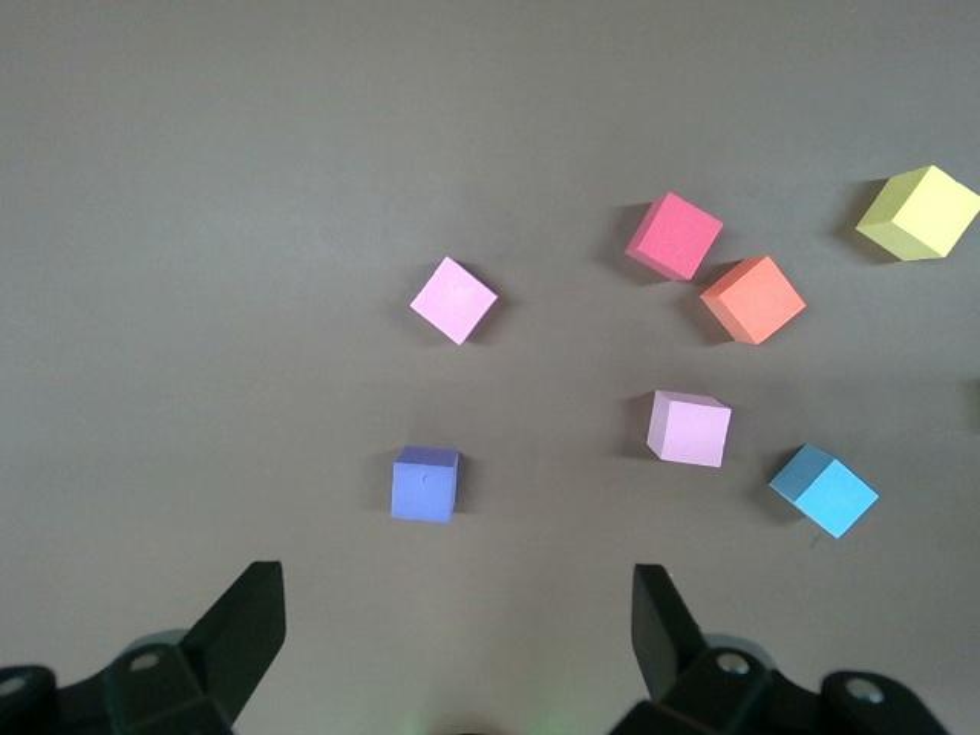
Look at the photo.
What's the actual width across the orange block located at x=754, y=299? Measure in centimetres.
Around 7.2 cm, I'd say.
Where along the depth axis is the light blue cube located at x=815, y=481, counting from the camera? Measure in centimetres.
It's about 58.1 cm away.
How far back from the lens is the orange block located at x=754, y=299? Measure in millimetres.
The depth is 563 mm.
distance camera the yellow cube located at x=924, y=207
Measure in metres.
It's about 0.544 m away.
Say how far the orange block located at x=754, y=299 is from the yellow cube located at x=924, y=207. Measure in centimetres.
It's about 17.3 cm.
